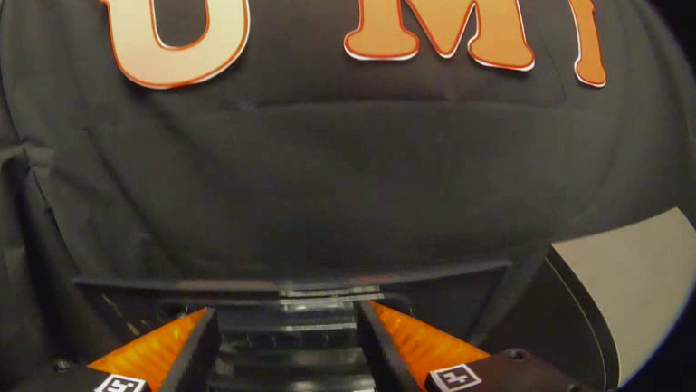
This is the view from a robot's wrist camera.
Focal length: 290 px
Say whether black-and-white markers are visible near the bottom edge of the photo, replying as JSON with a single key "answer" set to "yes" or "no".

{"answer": "yes"}

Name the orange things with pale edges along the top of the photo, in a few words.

Large cut-out letters

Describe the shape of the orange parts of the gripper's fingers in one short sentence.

They look like tapered, triangular wedges.

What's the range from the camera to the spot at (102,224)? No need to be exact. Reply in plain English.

Measured from the camera, the spot at (102,224) is 0.54 meters away.

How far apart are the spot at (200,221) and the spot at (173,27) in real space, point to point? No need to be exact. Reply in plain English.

The direct distance between the spot at (200,221) and the spot at (173,27) works out to 0.48 meters.

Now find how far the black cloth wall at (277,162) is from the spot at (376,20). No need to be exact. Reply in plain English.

The straight-line distance between the spot at (376,20) and the black cloth wall at (277,162) is 0.35 meters.

